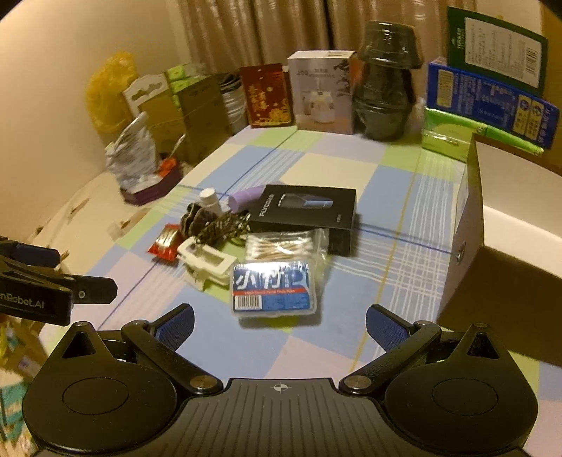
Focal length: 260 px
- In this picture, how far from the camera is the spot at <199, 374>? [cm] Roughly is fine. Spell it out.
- six centimetres
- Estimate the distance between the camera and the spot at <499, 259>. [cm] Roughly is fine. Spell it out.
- fourteen centimetres
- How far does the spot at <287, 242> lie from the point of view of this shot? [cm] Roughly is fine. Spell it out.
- thirty centimetres
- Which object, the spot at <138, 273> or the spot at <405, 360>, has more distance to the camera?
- the spot at <138, 273>
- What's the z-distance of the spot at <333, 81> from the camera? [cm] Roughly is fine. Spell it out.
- forty-six centimetres
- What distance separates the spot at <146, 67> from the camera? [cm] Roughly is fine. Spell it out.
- one hundred thirty-four centimetres
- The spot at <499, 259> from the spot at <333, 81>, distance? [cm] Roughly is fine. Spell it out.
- forty-seven centimetres
